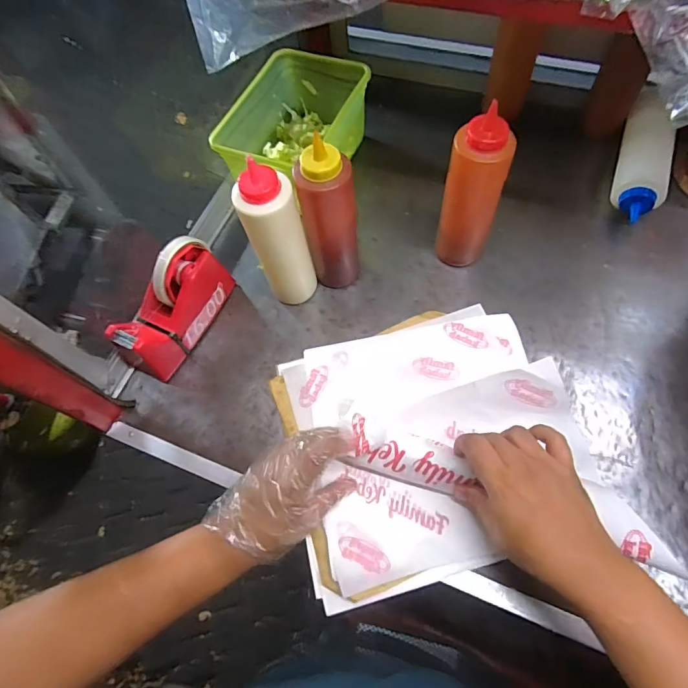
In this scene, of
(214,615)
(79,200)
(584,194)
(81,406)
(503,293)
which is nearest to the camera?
(81,406)

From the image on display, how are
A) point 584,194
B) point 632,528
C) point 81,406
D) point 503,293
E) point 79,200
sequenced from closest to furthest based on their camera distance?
point 632,528 < point 81,406 < point 503,293 < point 584,194 < point 79,200

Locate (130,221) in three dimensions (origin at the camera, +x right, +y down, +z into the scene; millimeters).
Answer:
(-1097, -631, 2278)

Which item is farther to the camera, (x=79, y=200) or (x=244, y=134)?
(x=79, y=200)

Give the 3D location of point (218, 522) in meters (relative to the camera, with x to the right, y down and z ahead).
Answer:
(-0.117, 0.166, 0.410)

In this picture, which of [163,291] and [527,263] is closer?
[163,291]

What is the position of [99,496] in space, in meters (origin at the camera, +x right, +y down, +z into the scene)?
(-0.845, 0.527, 1.532)

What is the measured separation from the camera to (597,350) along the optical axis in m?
0.509

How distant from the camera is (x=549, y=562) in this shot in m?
0.334

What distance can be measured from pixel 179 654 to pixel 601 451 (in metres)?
1.415

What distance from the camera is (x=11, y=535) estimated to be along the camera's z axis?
62.84 inches

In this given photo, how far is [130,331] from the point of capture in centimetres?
50.7

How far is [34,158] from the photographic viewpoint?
1751mm

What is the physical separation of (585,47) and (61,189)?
200.6cm

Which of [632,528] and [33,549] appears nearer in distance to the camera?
[632,528]

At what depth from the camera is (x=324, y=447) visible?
16.09 inches

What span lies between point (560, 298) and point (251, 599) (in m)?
1.315

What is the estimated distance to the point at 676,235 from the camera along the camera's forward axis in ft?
1.884

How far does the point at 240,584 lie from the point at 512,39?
1.539m

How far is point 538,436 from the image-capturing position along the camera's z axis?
410mm

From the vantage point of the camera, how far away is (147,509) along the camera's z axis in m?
1.517

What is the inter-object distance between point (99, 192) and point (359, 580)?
7.436 ft

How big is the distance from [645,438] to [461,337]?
21.5cm
